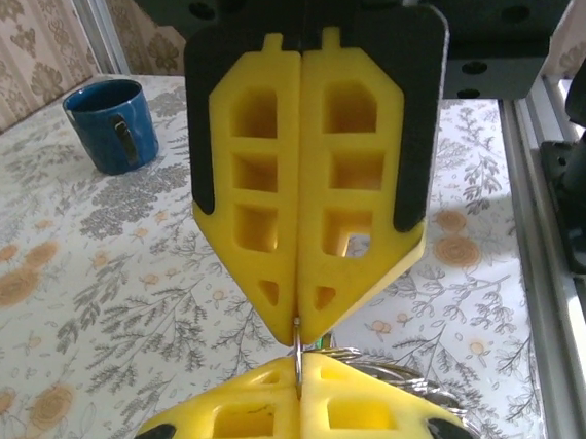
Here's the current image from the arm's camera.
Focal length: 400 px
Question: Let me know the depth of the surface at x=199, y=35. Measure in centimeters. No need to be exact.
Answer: 9cm

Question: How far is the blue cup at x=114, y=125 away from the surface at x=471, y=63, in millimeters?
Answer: 414mm

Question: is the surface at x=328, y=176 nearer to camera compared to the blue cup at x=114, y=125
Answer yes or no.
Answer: yes

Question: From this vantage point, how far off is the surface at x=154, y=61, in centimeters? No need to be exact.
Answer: 79cm

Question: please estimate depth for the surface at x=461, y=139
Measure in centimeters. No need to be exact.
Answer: 49cm

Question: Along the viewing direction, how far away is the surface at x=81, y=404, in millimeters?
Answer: 271mm

